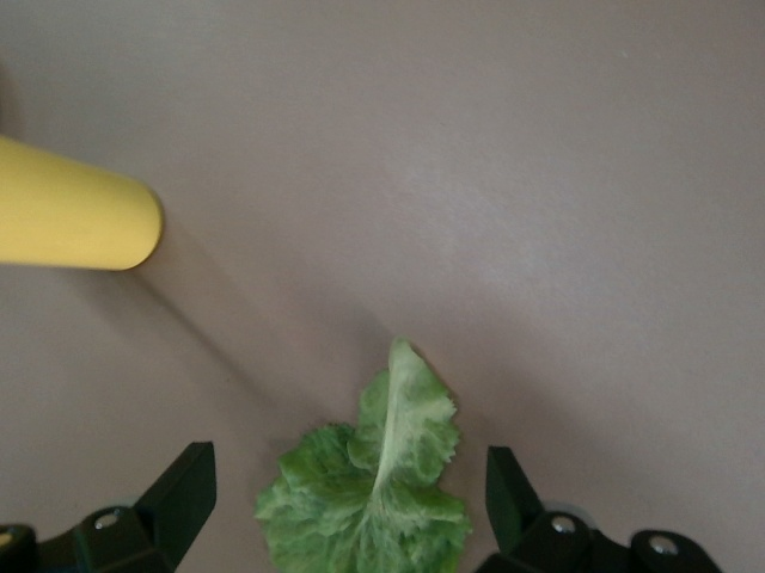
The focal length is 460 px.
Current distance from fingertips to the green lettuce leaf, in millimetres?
112 mm
